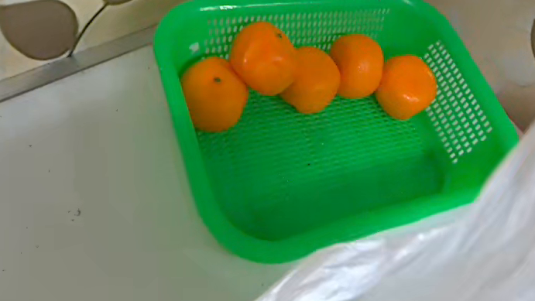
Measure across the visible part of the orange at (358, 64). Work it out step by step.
Real size ≈ 7.1 cm
Edges: (353, 34), (365, 96)
Size in the image = sqrt((365 - 353)^2 + (96 - 34)^2) = 63 px
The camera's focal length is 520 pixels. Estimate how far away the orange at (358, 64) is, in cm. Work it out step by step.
Distance = focal length * real size / size in the image = 520 * 7.1 / 63 = 58.6 cm
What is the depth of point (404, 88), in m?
0.624
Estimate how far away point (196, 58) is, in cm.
55.8
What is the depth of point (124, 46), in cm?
59.2
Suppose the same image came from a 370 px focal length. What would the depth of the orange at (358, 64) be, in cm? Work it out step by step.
Distance = focal length * real size / size in the image = 370 * 7.1 / 63 = 41.7 cm
